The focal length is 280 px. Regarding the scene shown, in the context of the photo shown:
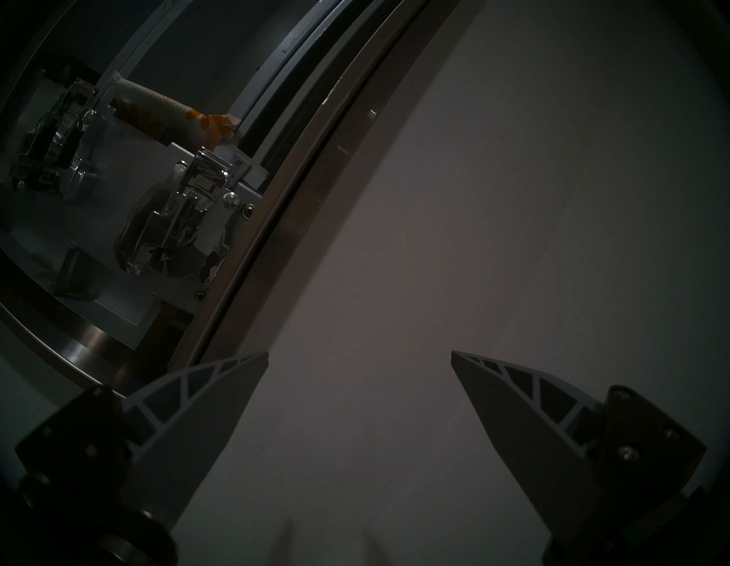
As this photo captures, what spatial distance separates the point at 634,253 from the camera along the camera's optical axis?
263mm

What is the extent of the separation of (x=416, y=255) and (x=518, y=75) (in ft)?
0.81

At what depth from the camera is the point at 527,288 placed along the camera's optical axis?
0.31 metres

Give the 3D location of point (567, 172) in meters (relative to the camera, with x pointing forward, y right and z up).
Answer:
(0.308, 0.259, 0.135)

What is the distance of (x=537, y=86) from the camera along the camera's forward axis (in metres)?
0.28

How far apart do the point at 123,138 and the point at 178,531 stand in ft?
1.34

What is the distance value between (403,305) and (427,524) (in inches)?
11.12

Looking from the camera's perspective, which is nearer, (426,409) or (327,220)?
(327,220)

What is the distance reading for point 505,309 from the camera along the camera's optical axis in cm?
30.9

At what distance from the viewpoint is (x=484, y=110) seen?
27.0 cm

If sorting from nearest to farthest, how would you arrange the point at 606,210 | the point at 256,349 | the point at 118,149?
the point at 118,149, the point at 256,349, the point at 606,210

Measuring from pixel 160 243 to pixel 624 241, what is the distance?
0.45 metres

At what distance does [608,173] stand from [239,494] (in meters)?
0.58

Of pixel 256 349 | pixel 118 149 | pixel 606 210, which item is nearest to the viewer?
pixel 118 149

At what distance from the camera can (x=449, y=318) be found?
0.960 feet

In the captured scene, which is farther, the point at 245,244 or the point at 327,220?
the point at 327,220

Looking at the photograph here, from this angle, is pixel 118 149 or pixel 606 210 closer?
pixel 118 149

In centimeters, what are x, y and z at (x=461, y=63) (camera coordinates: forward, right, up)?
(25.5, 10.5, 22.6)

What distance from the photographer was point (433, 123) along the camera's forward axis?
10.14 inches

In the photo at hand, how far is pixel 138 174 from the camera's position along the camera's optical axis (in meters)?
0.17

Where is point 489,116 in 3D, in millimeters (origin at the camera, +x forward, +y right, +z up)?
(272, 137, 175)

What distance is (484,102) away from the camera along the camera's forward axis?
0.27m

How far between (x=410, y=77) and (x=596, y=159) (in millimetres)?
270
